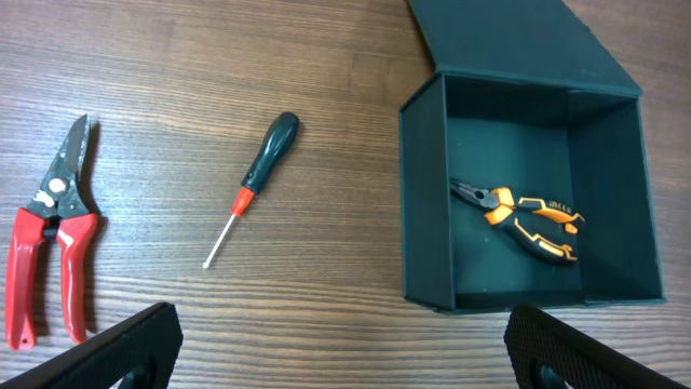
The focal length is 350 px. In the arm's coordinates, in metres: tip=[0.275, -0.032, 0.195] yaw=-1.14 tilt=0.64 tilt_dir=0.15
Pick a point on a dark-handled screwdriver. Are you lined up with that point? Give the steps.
Dark-handled screwdriver: at (282, 133)
Where the gripper would land if it went straight down: (292, 272)
Error right in the image ~ -0.014 m
Error up in the image ~ 0.115 m
Image right, in the arm's axes = (cos(yaw), sin(yaw)) = (cos(-1.14), sin(-1.14)) = (0.418, -0.909)
Image up, in the arm's axes = (-sin(yaw), cos(yaw)) = (0.909, 0.418)
Move = error right * image right + error up * image up = -0.014 * (0.418, -0.909) + 0.115 * (0.909, 0.418) = (0.099, 0.061) m
Target = tip + move = (0.275, -0.032) + (0.099, 0.061) = (0.374, 0.029) m
Length of the move = sqrt(0.099**2 + 0.061**2) = 0.116 m
Lined up (within 0.02 m)? 0.116 >= 0.02, so no
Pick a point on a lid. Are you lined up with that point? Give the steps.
Lid: at (516, 39)
Where the gripper would land if it went straight down: (292, 272)
Error right in the image ~ 0.188 m
Error up in the image ~ 0.208 m
Image right, in the arm's axes = (cos(yaw), sin(yaw)) = (cos(-1.14), sin(-1.14)) = (0.418, -0.909)
Image up, in the arm's axes = (-sin(yaw), cos(yaw)) = (0.909, 0.418)
Move = error right * image right + error up * image up = 0.188 * (0.418, -0.909) + 0.208 * (0.909, 0.418) = (0.268, -0.084) m
Target = tip + move = (0.275, -0.032) + (0.268, -0.084) = (0.543, -0.116) m
Length of the move = sqrt(0.268**2 + (-0.084)**2) = 0.281 m
Lined up (within 0.02 m)? 0.281 >= 0.02, so no
